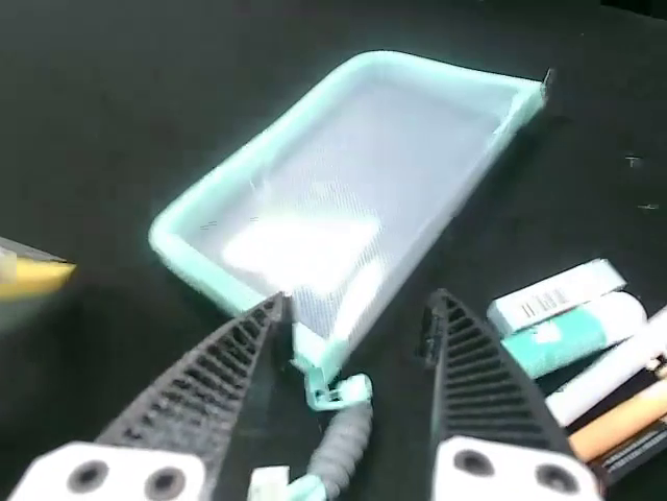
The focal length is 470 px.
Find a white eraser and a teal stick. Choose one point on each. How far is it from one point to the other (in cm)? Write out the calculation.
White eraser: pixel (558, 295), depth: about 21.9 cm
Teal stick: pixel (573, 329), depth: about 20.7 cm
Difference across the image: about 1.3 cm
Depth difference = 21.9 - 20.7 = 1.2 cm
Total distance = sqrt(difference across the image^2 + depth difference^2) = sqrt(1.3^2 + 1.2^2) = 1.8 cm
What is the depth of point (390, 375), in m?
0.215
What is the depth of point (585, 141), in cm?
29.2
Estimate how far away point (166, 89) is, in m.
0.352
